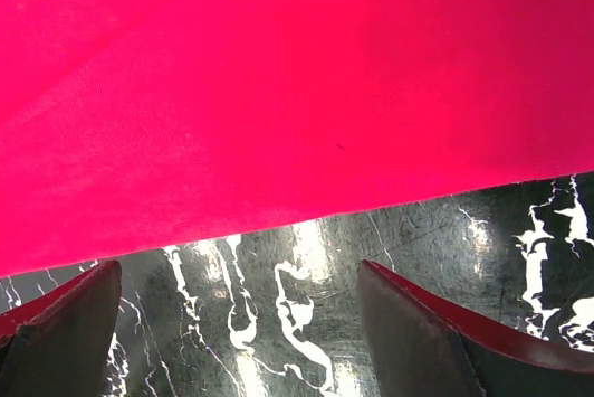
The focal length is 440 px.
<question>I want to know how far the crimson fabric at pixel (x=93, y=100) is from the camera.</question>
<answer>9.7 in</answer>
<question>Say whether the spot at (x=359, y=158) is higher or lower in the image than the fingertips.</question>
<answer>higher</answer>
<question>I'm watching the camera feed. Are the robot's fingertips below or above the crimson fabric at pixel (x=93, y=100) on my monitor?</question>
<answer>below</answer>
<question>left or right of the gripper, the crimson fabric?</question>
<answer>left</answer>
